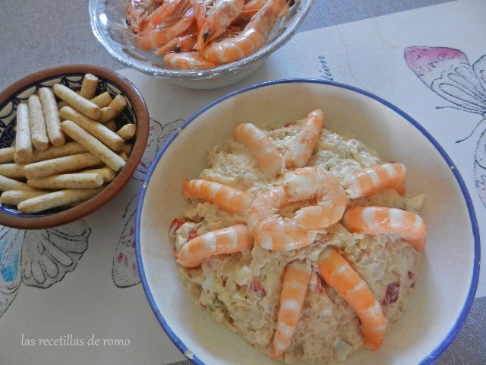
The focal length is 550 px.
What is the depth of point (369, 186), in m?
0.379
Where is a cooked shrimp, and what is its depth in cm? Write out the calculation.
Location: (354, 296)
Endpoints: (325, 249), (382, 341)
Apparent size = √((382 − 325)² + (341 − 249)²) = 108 px
Real size ≈ 6.9 cm
Depth = focal length × real size ÷ apparent size = 550 × 6.9 ÷ 108 = 35.1 cm
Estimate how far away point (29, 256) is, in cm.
43.3
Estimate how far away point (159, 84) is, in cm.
50.8
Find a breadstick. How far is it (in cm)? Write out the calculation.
Location: (56, 199)
Endpoints: (17, 208), (102, 188)
Apparent size = √((102 − 17)² + (208 − 188)²) = 87 px
Real size ≈ 6.4 cm
Depth = focal length × real size ÷ apparent size = 550 × 6.4 ÷ 87 = 40.5 cm
